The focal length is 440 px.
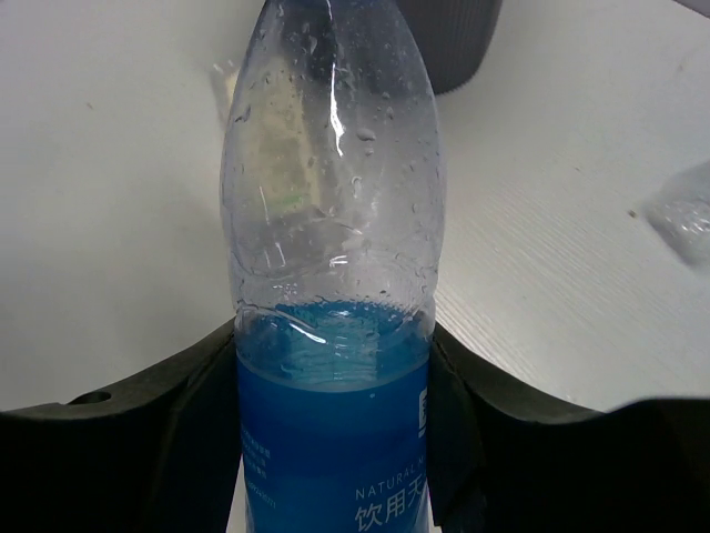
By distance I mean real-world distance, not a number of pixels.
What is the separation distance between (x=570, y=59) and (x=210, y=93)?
35.3cm

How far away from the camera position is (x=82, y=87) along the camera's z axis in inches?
18.34

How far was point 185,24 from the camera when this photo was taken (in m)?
0.483

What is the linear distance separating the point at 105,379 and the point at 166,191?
0.565 feet

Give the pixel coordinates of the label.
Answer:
(334, 434)

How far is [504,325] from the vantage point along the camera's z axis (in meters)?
0.322

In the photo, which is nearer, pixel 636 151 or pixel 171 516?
pixel 171 516

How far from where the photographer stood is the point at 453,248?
1.145 feet

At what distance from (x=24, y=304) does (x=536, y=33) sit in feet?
1.758

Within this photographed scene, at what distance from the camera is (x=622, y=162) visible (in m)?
0.359

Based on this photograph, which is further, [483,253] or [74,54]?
[74,54]

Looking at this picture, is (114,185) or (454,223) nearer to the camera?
(454,223)

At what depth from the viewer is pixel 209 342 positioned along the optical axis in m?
0.111

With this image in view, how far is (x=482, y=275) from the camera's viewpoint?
33.8cm

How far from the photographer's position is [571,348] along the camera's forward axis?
0.311 metres

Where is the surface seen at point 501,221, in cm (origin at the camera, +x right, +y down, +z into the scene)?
(11.9, -4.2, 35.3)

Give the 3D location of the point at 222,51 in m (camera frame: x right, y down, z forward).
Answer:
(-0.142, -0.237, 0.461)

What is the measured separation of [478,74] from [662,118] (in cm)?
16.3
